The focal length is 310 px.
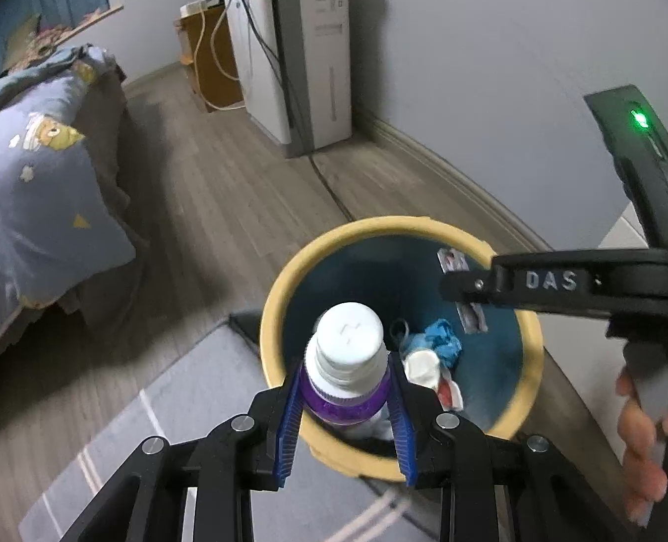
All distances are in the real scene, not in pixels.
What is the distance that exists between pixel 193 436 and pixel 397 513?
0.630ft

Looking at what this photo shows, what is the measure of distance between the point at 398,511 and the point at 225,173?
36.02 inches

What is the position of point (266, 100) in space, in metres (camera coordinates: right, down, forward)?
(-0.204, -0.504, 0.789)

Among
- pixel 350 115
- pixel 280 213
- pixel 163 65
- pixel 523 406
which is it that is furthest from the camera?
pixel 163 65

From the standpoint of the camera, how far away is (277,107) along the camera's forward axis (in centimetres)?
74.7

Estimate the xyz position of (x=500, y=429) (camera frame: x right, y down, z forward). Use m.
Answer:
(0.130, 0.123, 0.190)

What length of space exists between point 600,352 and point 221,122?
4.559 feet

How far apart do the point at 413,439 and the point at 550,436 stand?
53.3cm

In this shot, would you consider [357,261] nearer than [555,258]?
No

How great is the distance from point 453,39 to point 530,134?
259mm

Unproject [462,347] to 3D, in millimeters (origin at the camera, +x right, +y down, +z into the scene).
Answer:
(175, 103, 381)

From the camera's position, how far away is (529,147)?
0.469 m

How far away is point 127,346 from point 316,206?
21.56 inches

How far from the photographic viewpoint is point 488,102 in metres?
0.497

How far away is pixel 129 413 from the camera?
24.2 centimetres

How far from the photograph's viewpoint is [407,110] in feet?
2.366

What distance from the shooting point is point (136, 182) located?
89.9cm

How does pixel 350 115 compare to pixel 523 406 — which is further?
pixel 350 115

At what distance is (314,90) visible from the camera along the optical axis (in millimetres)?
736

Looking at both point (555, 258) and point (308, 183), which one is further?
point (308, 183)

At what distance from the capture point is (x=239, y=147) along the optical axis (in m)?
0.943

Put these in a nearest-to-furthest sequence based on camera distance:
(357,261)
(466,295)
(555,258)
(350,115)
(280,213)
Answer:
(555,258), (466,295), (357,261), (280,213), (350,115)

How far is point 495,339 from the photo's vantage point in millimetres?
303
